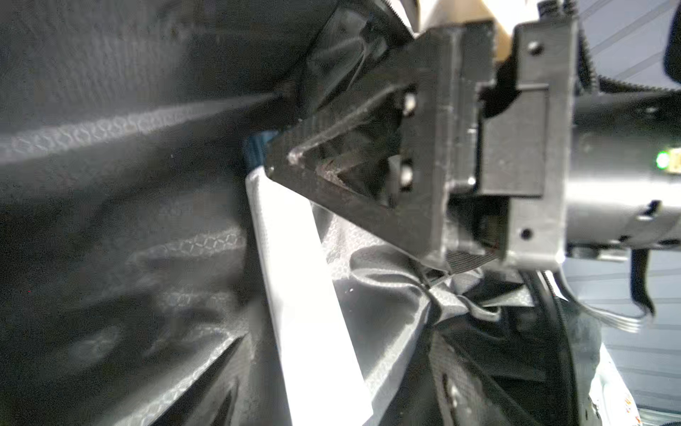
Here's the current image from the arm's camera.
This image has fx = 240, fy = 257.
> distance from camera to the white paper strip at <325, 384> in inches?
Looks like 5.1 inches.
